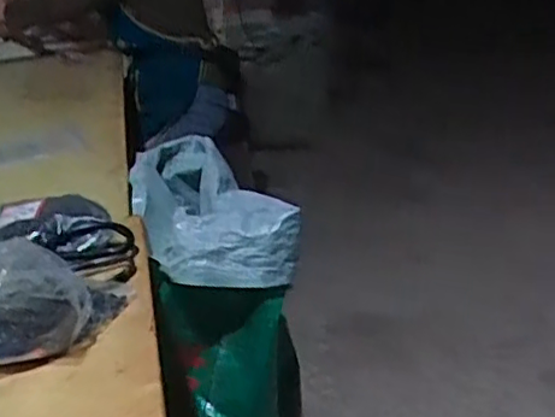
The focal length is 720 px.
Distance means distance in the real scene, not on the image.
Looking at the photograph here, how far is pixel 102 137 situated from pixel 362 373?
81.3 cm

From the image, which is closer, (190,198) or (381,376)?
(190,198)

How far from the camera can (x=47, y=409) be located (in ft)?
1.717

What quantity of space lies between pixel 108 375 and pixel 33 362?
0.075m

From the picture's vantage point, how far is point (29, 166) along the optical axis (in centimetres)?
112.5

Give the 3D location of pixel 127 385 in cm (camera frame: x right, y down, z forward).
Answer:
(-11.1, 13.1, 53.2)

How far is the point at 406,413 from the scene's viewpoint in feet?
4.854

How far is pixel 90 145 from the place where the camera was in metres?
1.141

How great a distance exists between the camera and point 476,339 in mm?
1683

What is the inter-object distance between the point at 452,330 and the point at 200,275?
44.67 inches

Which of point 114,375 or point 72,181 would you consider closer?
point 114,375

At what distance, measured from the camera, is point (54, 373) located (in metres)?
0.567

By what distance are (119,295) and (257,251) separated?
0.149 m

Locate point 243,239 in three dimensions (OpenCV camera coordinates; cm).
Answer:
(-3.4, 3.1, 71.7)

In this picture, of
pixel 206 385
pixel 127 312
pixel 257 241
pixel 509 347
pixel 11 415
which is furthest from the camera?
pixel 509 347

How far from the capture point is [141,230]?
79.6 centimetres

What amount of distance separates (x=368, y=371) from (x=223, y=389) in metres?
0.890

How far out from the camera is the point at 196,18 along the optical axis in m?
1.982

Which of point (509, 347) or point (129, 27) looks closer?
point (509, 347)

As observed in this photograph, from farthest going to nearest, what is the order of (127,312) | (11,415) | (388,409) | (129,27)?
(129,27), (388,409), (127,312), (11,415)

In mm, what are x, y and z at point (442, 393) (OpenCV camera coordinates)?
(351, 394, 1518)

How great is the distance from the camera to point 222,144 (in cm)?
222.8

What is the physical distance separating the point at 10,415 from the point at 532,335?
144.8cm
